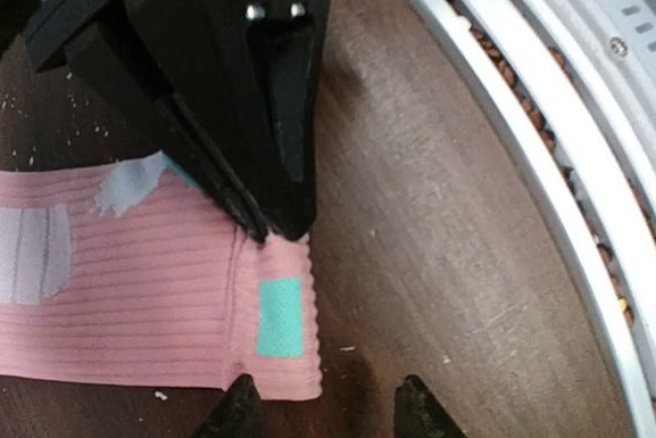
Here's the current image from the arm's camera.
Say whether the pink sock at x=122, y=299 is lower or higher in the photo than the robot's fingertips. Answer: higher
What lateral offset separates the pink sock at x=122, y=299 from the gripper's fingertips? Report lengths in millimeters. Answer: left by 74 millimeters
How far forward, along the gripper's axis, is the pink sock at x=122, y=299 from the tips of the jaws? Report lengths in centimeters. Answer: about 3.2 centimeters
